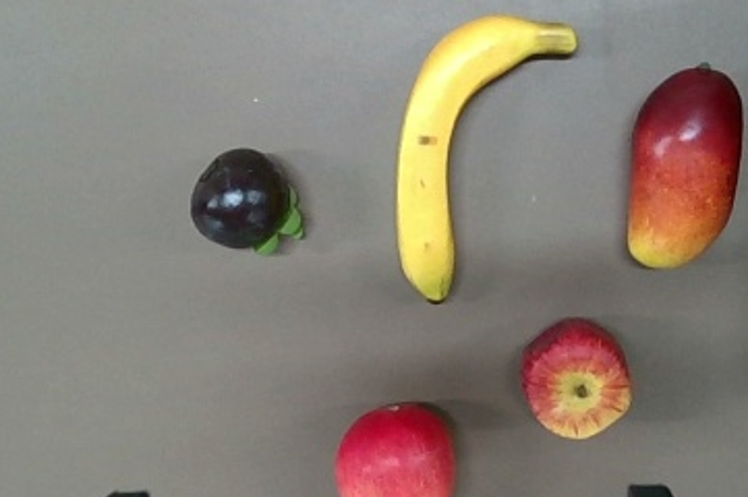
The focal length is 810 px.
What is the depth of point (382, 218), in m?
0.531
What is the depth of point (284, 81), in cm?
52.3
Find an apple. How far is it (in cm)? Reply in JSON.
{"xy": [579, 377], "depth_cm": 47.6}
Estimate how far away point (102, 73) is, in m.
0.532
